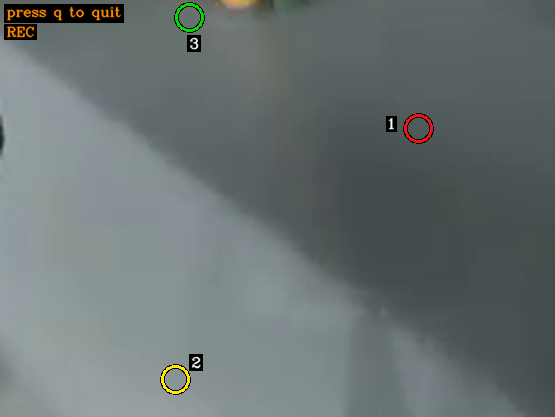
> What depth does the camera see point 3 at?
41 cm.
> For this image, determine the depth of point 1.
37 cm.
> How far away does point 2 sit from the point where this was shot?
32 cm.
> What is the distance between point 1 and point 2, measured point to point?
14 cm.
